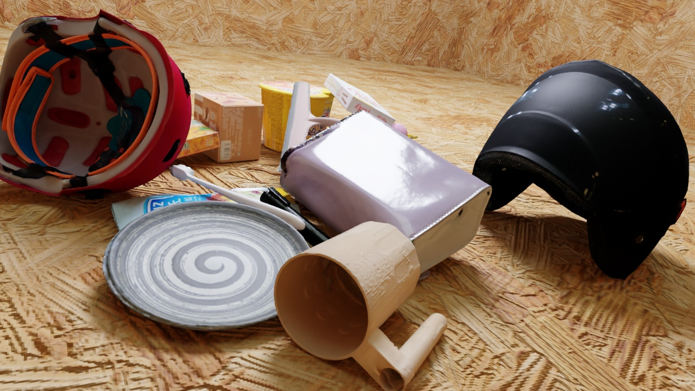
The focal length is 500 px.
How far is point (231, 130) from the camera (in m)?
0.77
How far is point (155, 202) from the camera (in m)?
0.53
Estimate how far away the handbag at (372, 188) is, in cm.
56.0
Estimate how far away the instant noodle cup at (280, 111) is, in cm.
90.4
